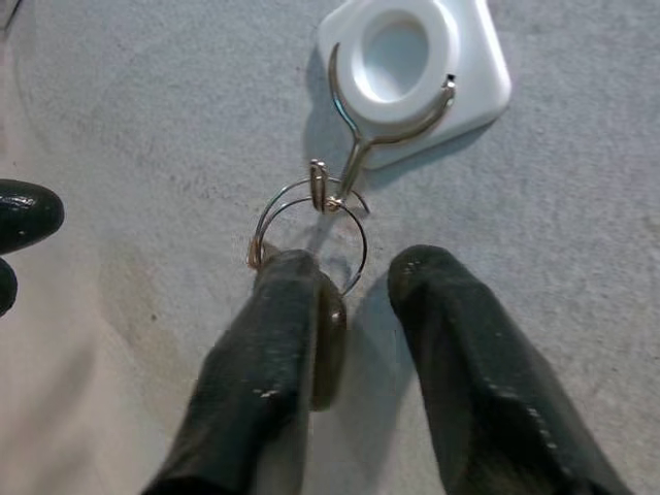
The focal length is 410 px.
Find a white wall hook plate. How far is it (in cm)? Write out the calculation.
Position in the image: (399, 45)
Endpoints: (343, 93), (494, 31)
Size in the image = √((494 - 343)² + (93 - 31)²) = 163 px
Real size ≈ 3.5 cm
Distance from the camera = focal length · real size / size in the image = 410 · 3.5 / 163 = 8.8 cm
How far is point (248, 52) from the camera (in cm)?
12.7
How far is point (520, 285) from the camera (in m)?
0.09
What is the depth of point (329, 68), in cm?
10.1
